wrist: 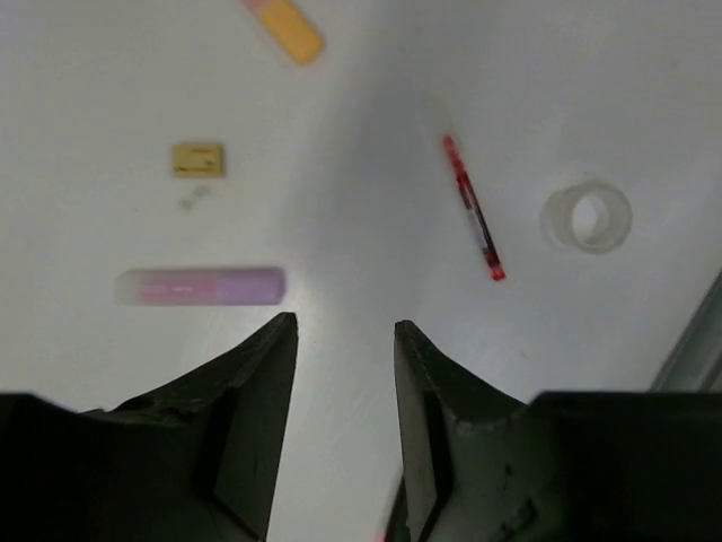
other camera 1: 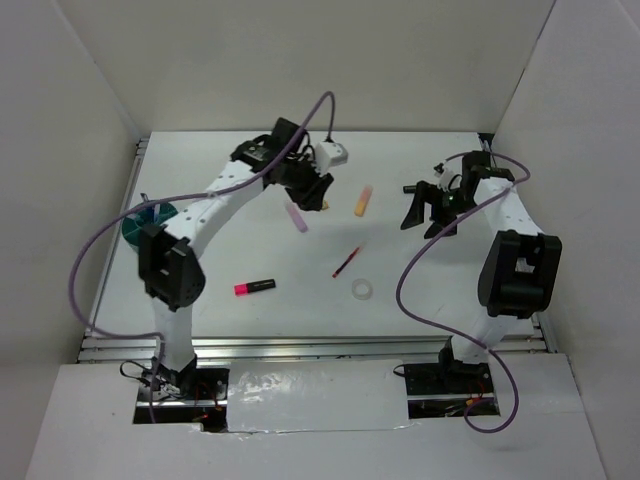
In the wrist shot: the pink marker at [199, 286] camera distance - 327 millimeters
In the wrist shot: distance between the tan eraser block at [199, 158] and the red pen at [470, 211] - 196 millimeters
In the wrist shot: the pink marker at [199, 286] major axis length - 125 millimeters
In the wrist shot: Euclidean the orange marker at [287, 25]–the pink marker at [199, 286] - 191 millimeters
